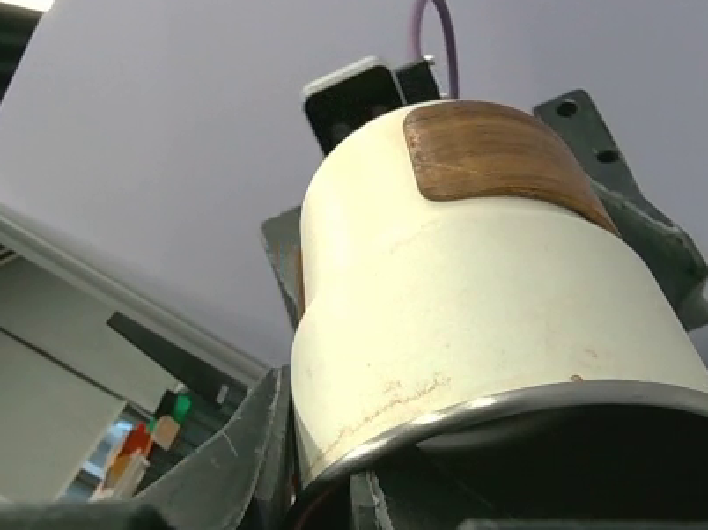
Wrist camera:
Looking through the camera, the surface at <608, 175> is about 236 mm away.
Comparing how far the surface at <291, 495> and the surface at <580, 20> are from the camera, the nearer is the surface at <291, 495>.
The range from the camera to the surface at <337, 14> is 798 mm.
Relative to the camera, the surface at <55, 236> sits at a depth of 866 mm.
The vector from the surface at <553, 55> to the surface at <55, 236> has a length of 644 mm.
